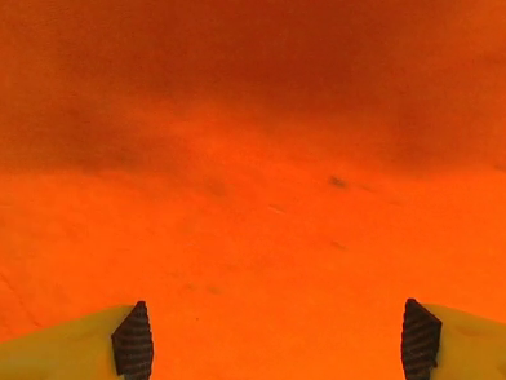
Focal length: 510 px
Query: In the approach direction, what's the distance between the fingertips and the orange cloth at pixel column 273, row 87, in cm?
Result: About 3.6 centimeters.
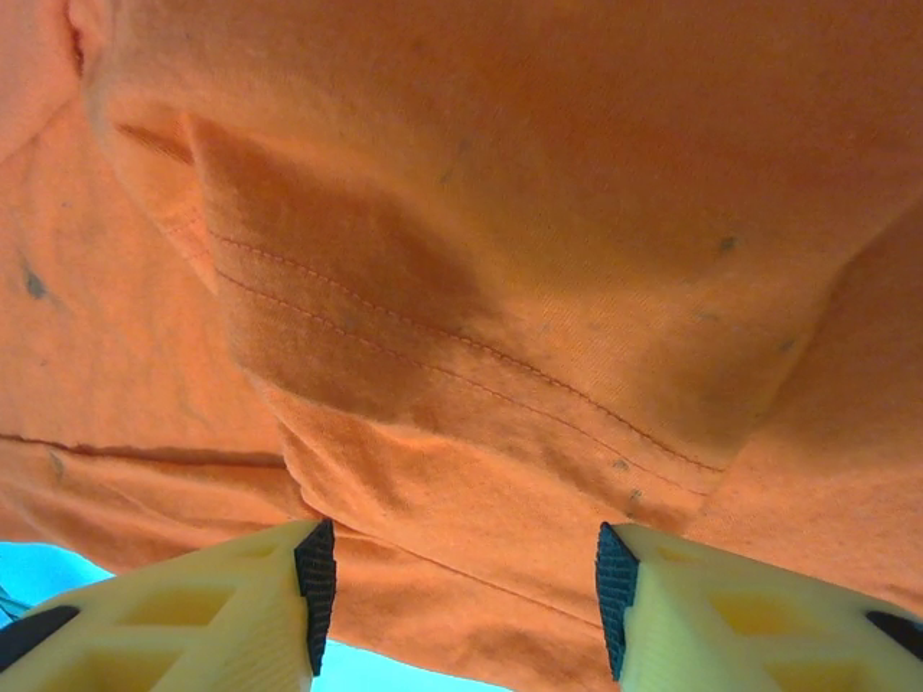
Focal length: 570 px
Query: In the approach direction, what's the distance between the fingertips and the orange cloth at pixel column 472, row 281, in cm?
Result: About 4.0 centimeters.
